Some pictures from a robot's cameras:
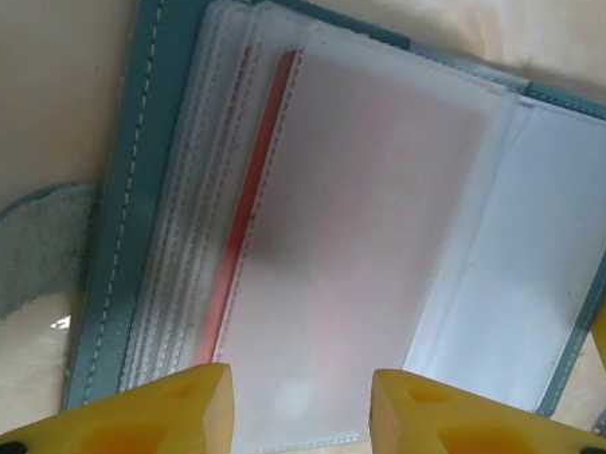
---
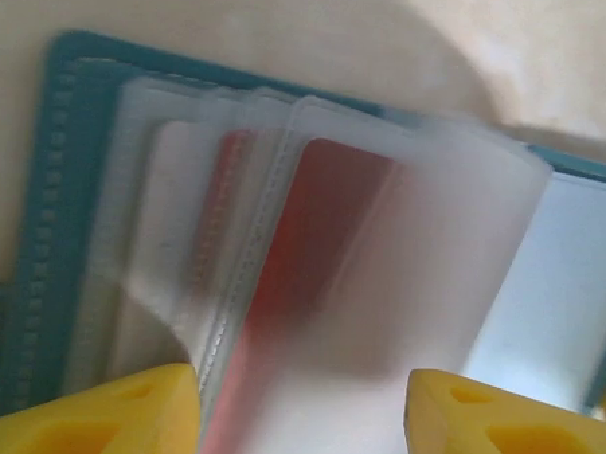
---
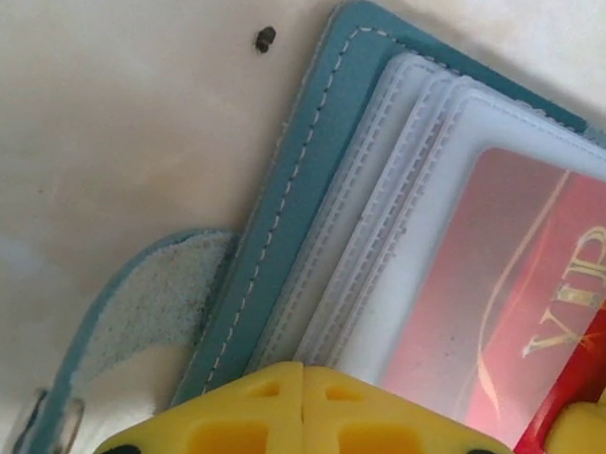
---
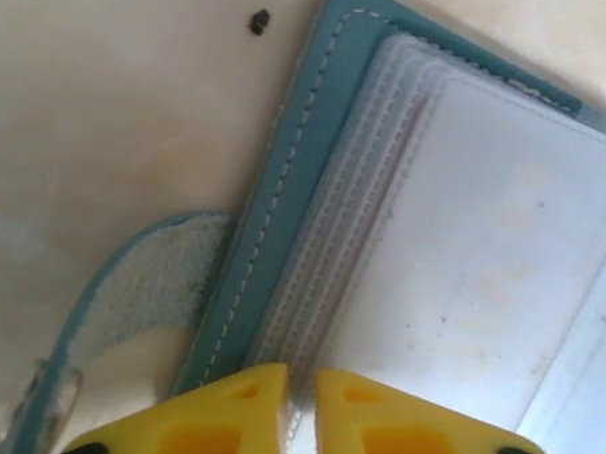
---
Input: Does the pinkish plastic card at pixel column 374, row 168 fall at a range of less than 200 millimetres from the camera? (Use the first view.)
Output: Yes
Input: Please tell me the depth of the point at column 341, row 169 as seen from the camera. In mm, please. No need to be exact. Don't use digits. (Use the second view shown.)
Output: Ninety-nine millimetres
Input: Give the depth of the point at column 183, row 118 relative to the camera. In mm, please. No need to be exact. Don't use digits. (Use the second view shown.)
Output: Eighty-four millimetres
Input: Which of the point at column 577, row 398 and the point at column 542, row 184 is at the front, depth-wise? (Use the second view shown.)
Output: The point at column 542, row 184
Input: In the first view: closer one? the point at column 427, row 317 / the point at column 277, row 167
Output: The point at column 277, row 167
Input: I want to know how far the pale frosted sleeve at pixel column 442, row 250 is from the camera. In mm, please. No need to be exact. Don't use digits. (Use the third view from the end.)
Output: One hundred twelve millimetres
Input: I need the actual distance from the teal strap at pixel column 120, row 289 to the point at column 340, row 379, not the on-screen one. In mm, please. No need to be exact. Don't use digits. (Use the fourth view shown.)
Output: Thirty-seven millimetres
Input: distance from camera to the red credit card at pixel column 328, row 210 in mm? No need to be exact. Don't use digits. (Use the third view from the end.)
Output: Ninety-nine millimetres
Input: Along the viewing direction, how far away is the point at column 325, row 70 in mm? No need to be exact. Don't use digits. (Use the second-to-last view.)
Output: Seventy-eight millimetres
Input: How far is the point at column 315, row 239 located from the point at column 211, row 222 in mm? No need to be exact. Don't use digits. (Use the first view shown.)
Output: Twenty-two millimetres
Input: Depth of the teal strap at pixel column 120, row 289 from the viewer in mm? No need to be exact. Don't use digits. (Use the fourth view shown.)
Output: Eighty-two millimetres
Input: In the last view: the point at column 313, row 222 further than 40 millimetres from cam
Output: Yes
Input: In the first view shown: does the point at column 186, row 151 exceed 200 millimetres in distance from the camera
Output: No
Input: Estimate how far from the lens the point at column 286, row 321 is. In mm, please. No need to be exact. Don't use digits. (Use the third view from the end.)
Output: One hundred three millimetres
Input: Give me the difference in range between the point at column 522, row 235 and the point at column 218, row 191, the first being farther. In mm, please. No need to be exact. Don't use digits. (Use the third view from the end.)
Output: Thirty-four millimetres
